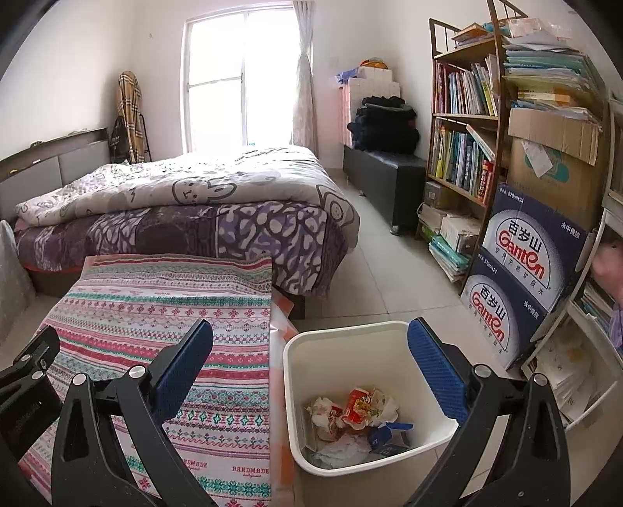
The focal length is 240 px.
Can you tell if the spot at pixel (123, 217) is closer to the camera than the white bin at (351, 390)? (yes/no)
No
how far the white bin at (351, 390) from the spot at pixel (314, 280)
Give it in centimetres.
approx 28 centimetres
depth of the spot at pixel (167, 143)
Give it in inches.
About 87 inches.
